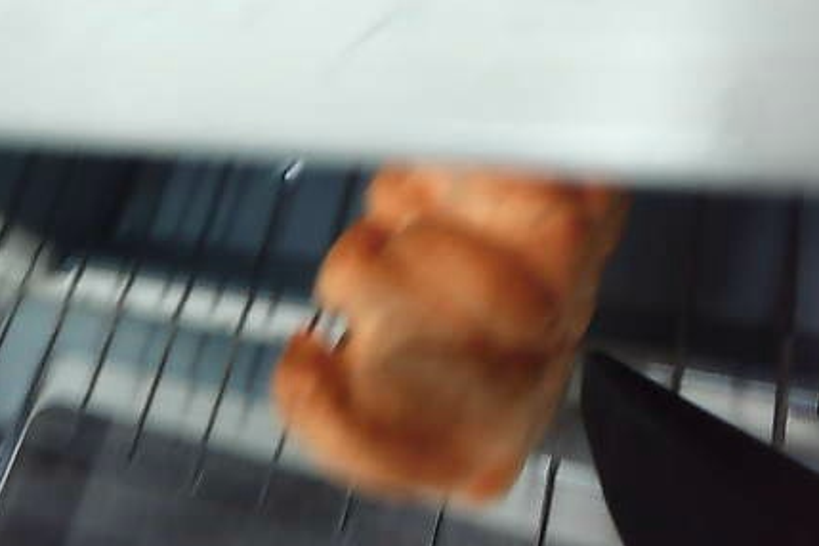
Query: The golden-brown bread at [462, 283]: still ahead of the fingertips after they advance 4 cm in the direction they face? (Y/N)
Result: Y
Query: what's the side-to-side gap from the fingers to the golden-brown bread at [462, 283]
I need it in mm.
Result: Right by 36 mm
